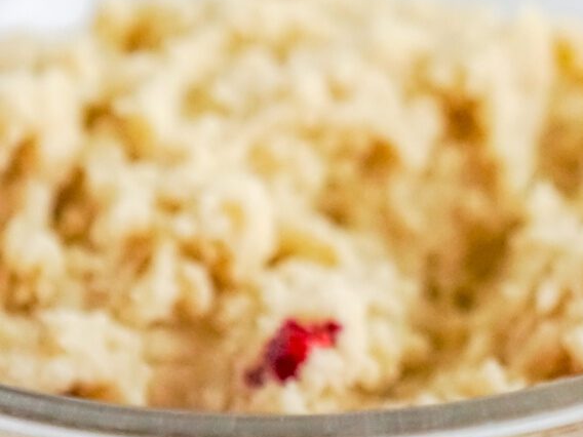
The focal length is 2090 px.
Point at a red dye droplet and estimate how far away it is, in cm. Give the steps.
Location: (290, 351)
Edges: (246, 383), (338, 321)
Size in pixels = sqrt((338 - 246)**2 + (383 - 321)**2) = 111 px
True size ~ 1.5 cm
Distance from the camera = focal length * true size / size in pixels = 2090 * 1.5 / 111 = 28.2 cm
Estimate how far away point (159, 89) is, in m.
0.34
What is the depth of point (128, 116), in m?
0.33
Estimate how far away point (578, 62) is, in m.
0.36
